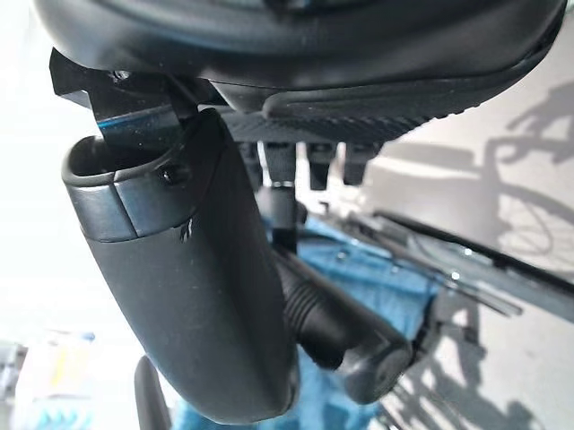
camera-to-point (130, 184) distance	2.1 inches
point (244, 307) depth from viewpoint	2.8 inches
depth at point (154, 287)	2.5 inches
point (319, 126) to point (244, 307) dist	2.6 inches
farther from viewpoint point (500, 43) vs point (319, 126)	point (319, 126)
